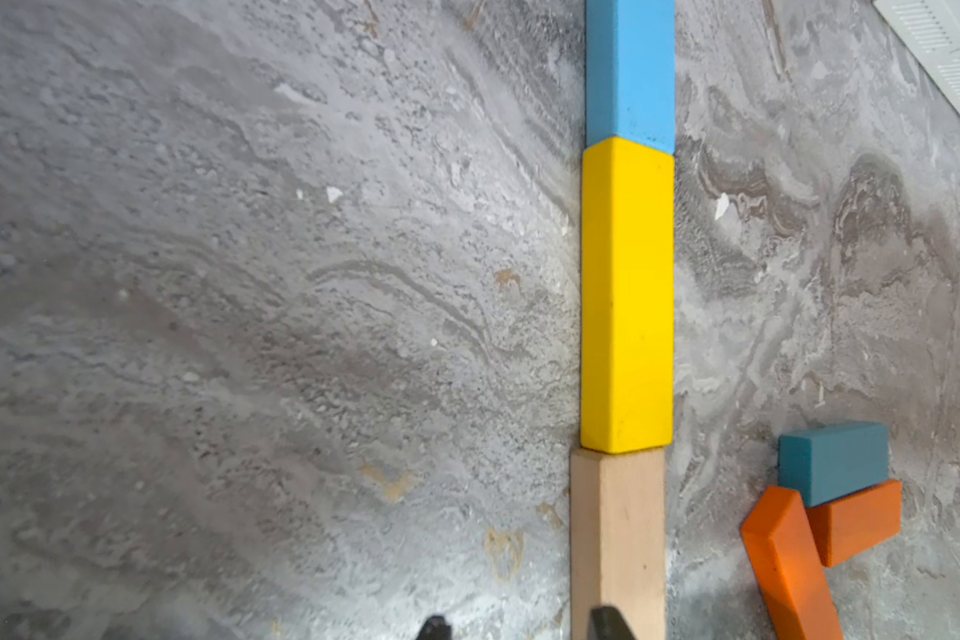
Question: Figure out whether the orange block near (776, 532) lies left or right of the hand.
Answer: right

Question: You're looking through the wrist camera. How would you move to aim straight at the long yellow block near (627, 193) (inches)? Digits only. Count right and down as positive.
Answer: 1.2, -2.3

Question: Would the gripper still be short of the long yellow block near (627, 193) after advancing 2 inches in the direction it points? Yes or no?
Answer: Yes

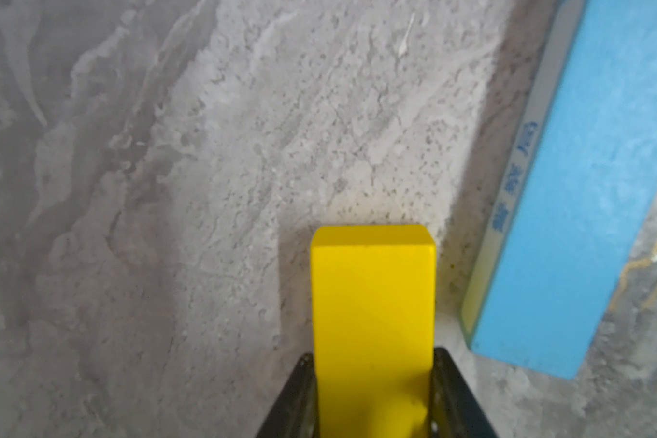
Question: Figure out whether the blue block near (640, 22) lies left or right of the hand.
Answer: right

